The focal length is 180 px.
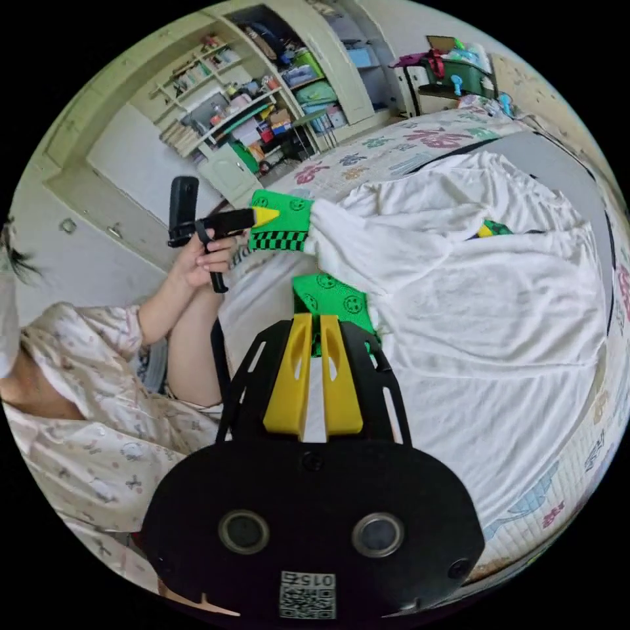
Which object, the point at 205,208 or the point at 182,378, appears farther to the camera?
the point at 205,208

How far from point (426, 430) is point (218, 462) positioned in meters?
0.204

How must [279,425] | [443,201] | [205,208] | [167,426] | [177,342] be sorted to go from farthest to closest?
[205,208] > [177,342] > [167,426] > [443,201] > [279,425]

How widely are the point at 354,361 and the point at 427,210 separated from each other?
0.313m

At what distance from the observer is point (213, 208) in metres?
2.499

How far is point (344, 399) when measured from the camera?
2.67 inches

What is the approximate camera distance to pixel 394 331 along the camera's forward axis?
0.679ft

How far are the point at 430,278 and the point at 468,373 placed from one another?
12.6 cm

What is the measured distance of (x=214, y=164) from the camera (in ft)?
5.105

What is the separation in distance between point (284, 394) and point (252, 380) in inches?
0.61

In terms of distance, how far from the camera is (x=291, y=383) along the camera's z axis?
0.075 m

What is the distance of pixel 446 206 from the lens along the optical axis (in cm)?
23.8

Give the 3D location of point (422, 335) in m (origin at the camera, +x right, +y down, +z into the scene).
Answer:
(0.129, 0.020, 0.195)

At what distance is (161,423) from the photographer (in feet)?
1.015

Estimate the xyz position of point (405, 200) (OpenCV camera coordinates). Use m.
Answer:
(0.173, -0.219, 0.280)

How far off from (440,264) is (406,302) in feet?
0.251

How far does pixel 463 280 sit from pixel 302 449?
261 mm

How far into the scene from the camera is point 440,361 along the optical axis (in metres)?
0.175

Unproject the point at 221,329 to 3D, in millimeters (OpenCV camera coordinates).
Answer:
(-206, 24, 386)

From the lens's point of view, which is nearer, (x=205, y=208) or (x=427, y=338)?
(x=427, y=338)

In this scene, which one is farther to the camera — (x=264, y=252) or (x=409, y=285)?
(x=264, y=252)

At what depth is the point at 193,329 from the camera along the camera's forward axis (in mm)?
407

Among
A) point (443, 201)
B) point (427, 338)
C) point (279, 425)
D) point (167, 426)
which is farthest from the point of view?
point (167, 426)
